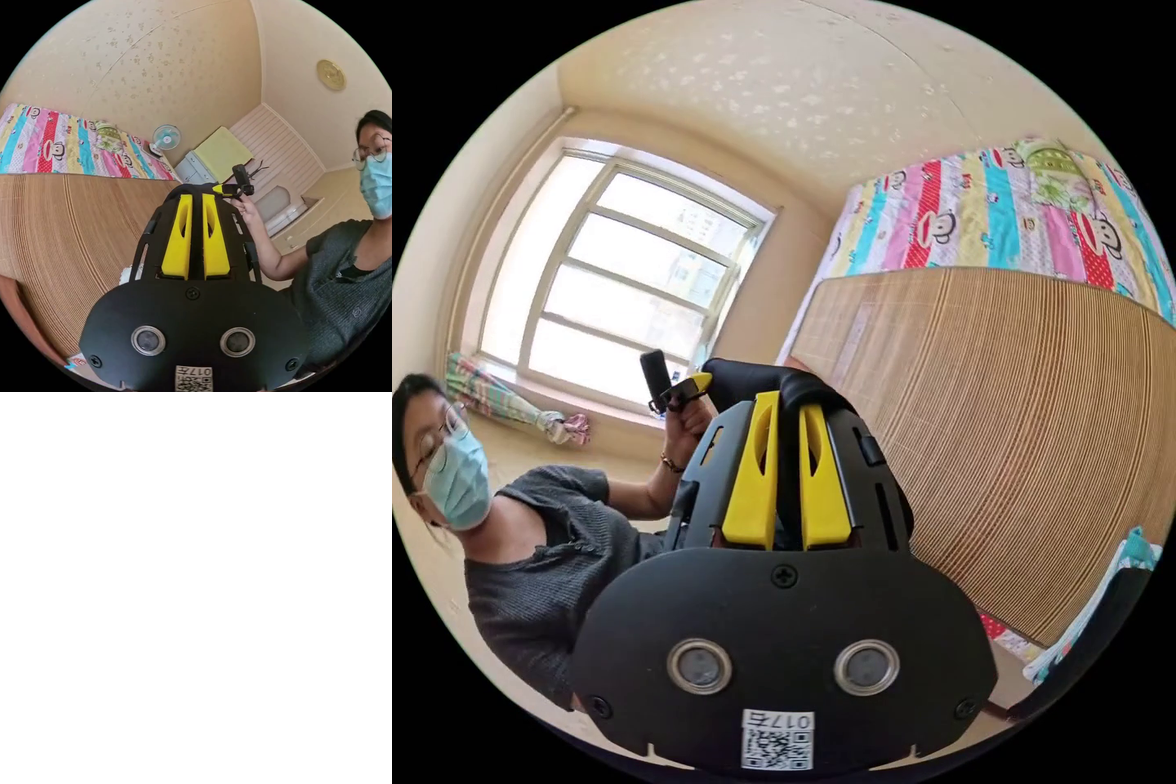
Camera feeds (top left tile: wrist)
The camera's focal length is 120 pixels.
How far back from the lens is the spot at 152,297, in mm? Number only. 43
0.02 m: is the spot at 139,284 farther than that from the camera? yes
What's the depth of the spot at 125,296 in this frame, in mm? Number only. 41
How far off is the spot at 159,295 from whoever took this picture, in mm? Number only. 44
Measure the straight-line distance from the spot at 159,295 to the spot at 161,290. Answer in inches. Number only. 0.1
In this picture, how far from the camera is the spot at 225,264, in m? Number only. 0.063
